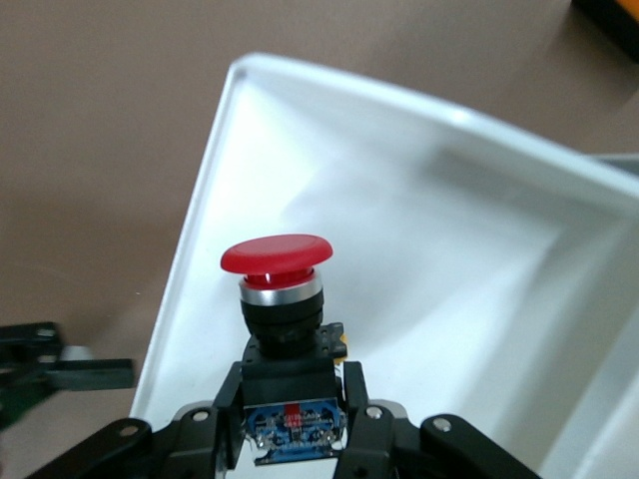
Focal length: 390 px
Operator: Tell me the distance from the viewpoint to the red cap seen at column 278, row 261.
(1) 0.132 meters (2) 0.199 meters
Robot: 1
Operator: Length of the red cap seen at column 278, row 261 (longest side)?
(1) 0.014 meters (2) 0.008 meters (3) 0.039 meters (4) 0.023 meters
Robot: 3
